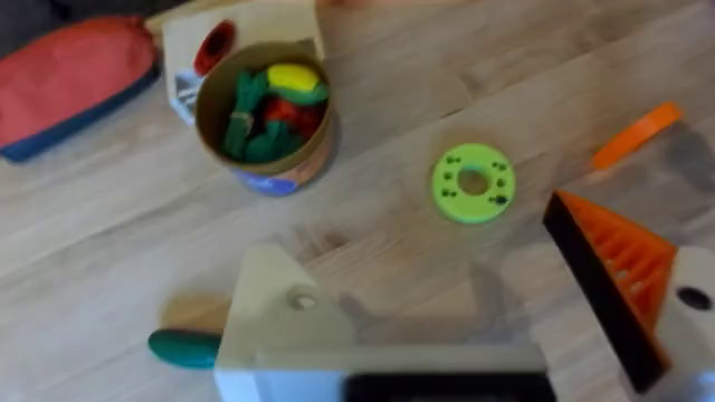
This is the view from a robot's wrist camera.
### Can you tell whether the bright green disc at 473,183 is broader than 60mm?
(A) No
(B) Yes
B

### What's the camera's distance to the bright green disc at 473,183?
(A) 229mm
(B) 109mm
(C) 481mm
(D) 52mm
C

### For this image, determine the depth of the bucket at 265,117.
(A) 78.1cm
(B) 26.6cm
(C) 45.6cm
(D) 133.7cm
C

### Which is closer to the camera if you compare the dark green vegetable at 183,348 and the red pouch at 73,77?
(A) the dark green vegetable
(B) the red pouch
A

